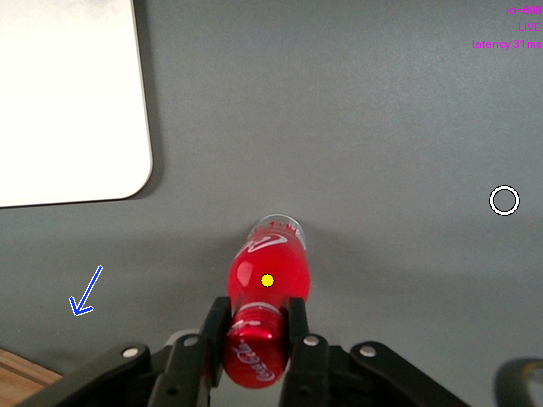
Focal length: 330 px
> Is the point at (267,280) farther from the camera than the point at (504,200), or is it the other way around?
Between the point at (267,280) and the point at (504,200), the more distant from the lens is the point at (504,200).
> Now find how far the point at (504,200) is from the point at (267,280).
Taking depth into account, the point at (267,280) and the point at (504,200) are 24.6 centimetres apart.
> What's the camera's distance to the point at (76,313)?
Measured from the camera, the point at (76,313) is 32.8 centimetres away.
